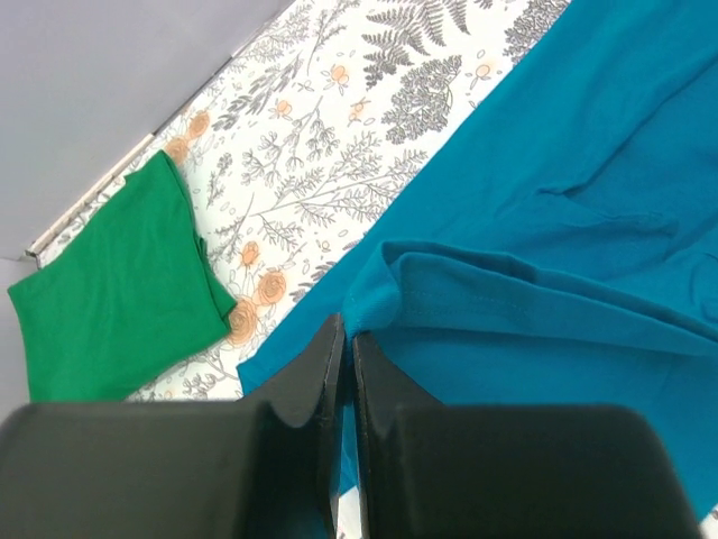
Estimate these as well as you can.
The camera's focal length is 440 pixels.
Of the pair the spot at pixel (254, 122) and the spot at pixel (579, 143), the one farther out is the spot at pixel (254, 122).
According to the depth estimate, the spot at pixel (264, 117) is 39.3 centimetres from the camera.
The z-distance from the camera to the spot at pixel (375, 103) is 33.8 centimetres.
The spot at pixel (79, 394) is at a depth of 39.2 centimetres.
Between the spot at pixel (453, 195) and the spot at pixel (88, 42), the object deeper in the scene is the spot at pixel (88, 42).
